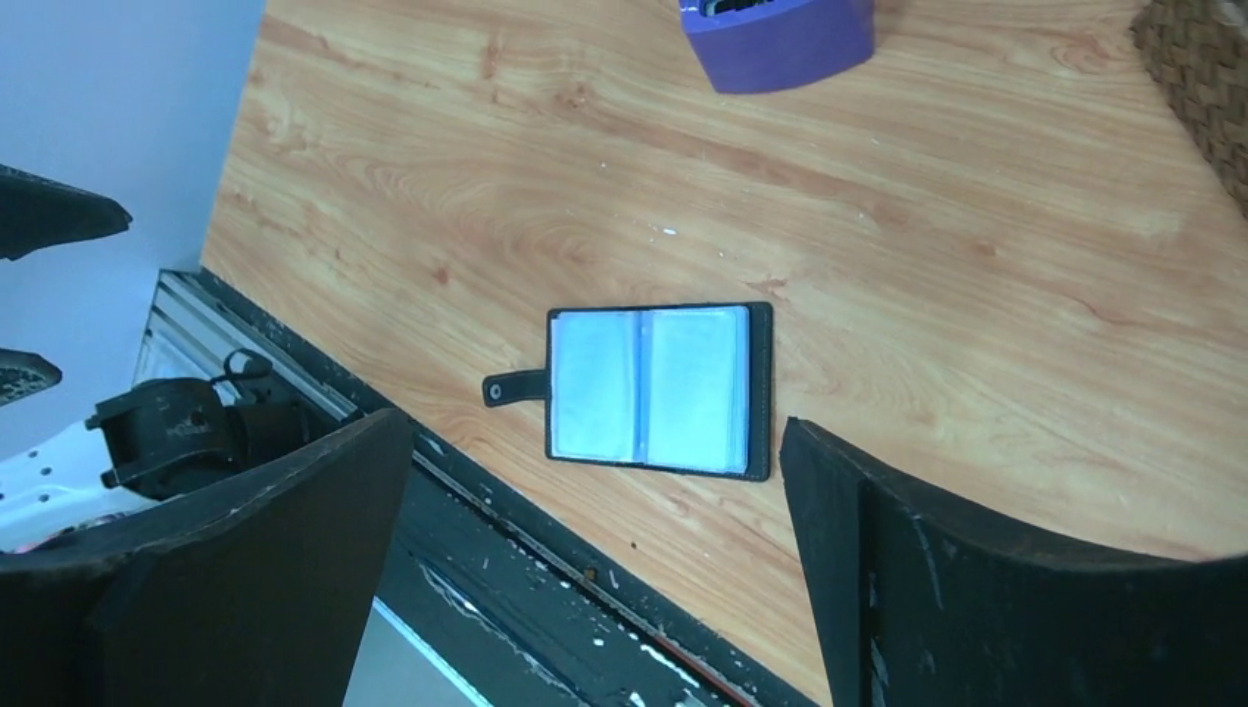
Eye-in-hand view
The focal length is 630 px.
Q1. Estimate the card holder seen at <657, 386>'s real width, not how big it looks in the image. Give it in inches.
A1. 4.0 in.

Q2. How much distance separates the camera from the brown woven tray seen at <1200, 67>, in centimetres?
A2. 23.8 cm.

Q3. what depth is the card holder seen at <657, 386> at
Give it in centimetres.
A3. 39.4 cm.

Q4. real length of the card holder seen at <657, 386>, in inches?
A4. 7.3 in.

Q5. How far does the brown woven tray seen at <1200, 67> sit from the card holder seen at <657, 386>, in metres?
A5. 0.282 m.

